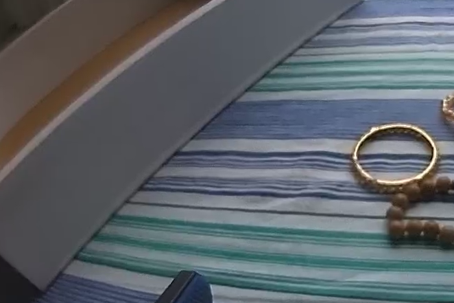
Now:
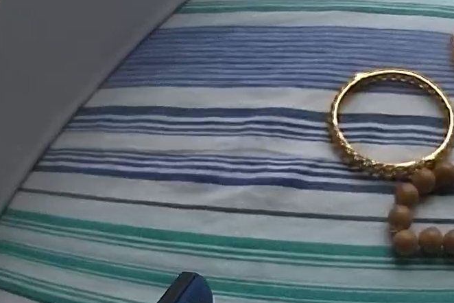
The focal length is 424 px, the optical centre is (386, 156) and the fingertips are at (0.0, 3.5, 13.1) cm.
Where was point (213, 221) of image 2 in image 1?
[271, 219]
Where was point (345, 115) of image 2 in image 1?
[363, 155]
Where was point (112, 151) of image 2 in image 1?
[201, 178]
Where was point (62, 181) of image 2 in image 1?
[162, 197]
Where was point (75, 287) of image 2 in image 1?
[166, 261]
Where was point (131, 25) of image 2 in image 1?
[211, 100]
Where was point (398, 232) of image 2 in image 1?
[392, 223]
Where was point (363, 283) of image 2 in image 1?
[367, 256]
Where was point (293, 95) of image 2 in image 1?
[328, 143]
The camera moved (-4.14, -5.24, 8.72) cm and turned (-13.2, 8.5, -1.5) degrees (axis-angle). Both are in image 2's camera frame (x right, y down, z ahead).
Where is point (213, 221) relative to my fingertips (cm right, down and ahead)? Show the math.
Match in image 1: (271, 219)
Lens distortion: significant, but it mostly cancels in the depth
With the camera's turn undone = (271, 219) rotated by (13.2, -8.5, 1.5) degrees = (201, 117)
Parallax in y = 117 − 221 = -104 px
Pixels from centre = 117 − 156 = -39 px
Depth = (focal length × move down − pixels from centre × move ahead) / parallax = (424 × (-5.24) − (-39) × 8.72) / (-104) = (-2221.76 − (-340.08)) / (-104) = -1881.68 / (-104) = 18.1 cm
Right of the camera ≈ -7.9 cm
Down from the camera ≈ 3.0 cm
From the fingertips = (right, down, depth) − fingertips = (-7.9, 3.0, 18.1) − (0.0, 3.5, 13.1) = (-7.9, -0.5, 5.0) cm
Is that point where the fingertips would close? no
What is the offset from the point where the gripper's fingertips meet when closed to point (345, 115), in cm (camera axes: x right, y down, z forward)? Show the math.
Match in image 1: (363, 155)
Lens distortion: small
With the camera's turn undone = (363, 155) rotated by (13.2, -8.5, 1.5) degrees = (298, 53)
Parallax in y = 53 − 115 = -62 px
Pixels from centre = 53 − 156 = -103 px
Depth = (focal length × move down − pixels from centre × move ahead) / parallax = (424 × (-5.24) − (-103) × 8.72) / (-62) = (-2221.76 − (-898.16)) / (-62) = -1323.6 / (-62) = 21.3 cm
Right of the camera = (x − centre x) × depth / focal length = (345 − 386) × 21.3 / 424 = -2.1 cm
Down from the camera = (y − centre y) × depth / focal length = (115 − 156) × 21.3 / 424 = -2.1 cm
From the fingertips = (right, down, depth) − fingertips = (-2.1, -2.1, 21.3) − (0.0, 3.5, 13.1) = (-2.1, -5.6, 8.2) cm
Is that point where the fingertips would close? no
